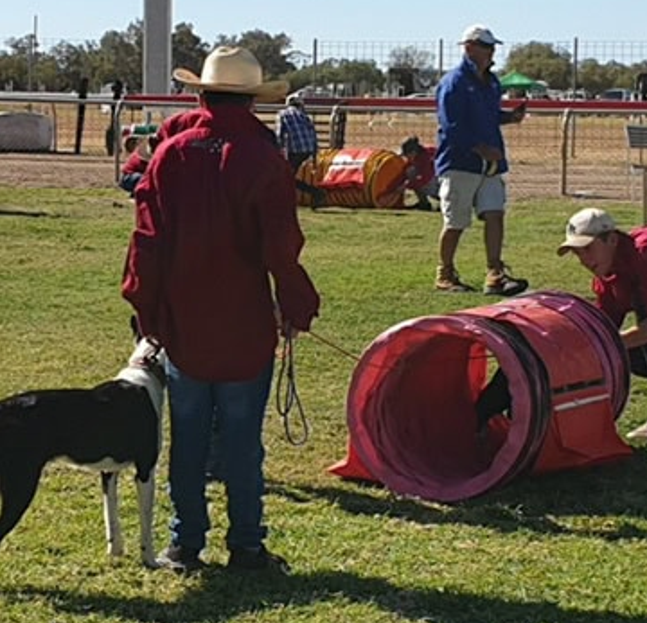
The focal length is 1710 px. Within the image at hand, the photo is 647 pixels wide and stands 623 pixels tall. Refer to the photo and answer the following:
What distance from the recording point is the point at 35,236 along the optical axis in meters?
17.6

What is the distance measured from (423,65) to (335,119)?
52.6ft

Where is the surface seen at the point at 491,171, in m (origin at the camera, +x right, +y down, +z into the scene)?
(1.30, -1.08, 13.12)

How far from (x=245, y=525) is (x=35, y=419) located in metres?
0.86

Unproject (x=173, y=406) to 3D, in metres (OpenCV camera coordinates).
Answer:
(-0.53, 0.34, 6.09)

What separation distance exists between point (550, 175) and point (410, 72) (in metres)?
14.9

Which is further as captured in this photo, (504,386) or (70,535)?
(504,386)

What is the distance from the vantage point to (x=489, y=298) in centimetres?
1285

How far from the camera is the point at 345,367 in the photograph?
1028 cm

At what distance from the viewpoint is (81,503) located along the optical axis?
698 centimetres

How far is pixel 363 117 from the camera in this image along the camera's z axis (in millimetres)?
45704

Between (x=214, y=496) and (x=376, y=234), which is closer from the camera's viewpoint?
(x=214, y=496)

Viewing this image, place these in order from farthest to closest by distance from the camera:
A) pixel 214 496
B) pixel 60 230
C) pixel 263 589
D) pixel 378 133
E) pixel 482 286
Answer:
pixel 378 133
pixel 60 230
pixel 482 286
pixel 214 496
pixel 263 589

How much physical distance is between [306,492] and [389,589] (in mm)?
1470

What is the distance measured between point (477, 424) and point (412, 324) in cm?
114

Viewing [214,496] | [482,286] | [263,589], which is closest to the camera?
[263,589]

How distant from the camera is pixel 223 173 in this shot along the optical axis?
5.79m

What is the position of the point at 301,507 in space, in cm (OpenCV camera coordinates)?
(-9, 81, 704)

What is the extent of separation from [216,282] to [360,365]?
1643mm

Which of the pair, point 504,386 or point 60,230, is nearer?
point 504,386

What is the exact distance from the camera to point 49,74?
48989 mm

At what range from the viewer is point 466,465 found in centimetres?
788

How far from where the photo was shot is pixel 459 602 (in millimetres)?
5748
